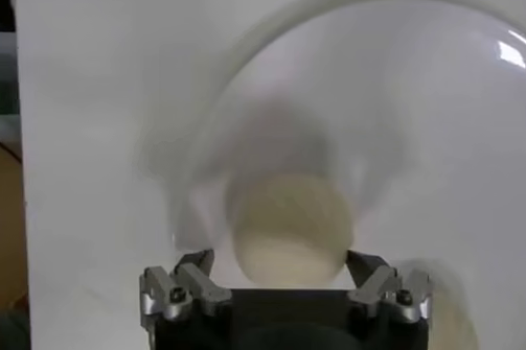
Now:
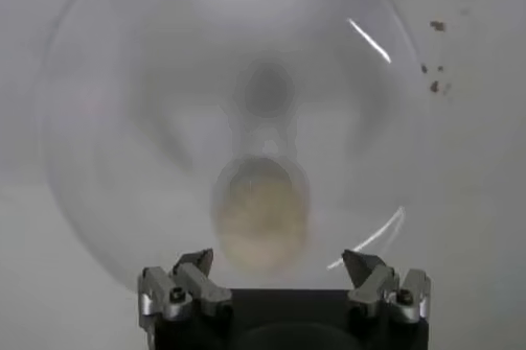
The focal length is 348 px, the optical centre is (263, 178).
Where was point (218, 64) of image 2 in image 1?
[366, 150]
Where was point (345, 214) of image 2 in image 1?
[506, 319]
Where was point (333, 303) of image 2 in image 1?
on the gripper
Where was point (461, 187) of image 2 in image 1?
out of view
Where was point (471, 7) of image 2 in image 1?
out of view
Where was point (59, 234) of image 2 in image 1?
hidden
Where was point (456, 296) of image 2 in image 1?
out of view
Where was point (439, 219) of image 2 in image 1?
out of view
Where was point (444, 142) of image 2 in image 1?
out of view
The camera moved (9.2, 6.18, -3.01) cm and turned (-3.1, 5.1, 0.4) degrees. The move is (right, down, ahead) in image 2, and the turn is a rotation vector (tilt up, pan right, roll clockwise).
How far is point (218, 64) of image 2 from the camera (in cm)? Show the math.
Match in image 1: (366, 150)
Lens distortion: small
With the camera's turn undone = (366, 150) rotated by (3.1, -5.1, -0.4) degrees = (333, 131)
Shift in x = 333 - 218 = 115 px
Pixels from centre = 333 - 263 = 70 px
Depth = (focal length * move right - pixels from centre * move ahead) / shift = (348 * 9.2 - 70 * (-3.01)) / 115 = (3201.6 - (-210.7)) / 115 = 3412.3 / 115 = 29.7 cm
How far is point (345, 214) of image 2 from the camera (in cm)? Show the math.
Match in image 1: (506, 319)
Lens distortion: small
With the camera's turn undone = (506, 319) rotated by (3.1, -5.1, -0.4) degrees = (459, 289)
Shift in x = 459 - 345 = 114 px
Pixels from centre = 459 - 263 = 196 px
Depth = (focal length * move right - pixels from centre * move ahead) / shift = (348 * 9.2 - 196 * (-3.01)) / 114 = (3201.6 - (-589.96)) / 114 = 3791.56 / 114 = 33.3 cm
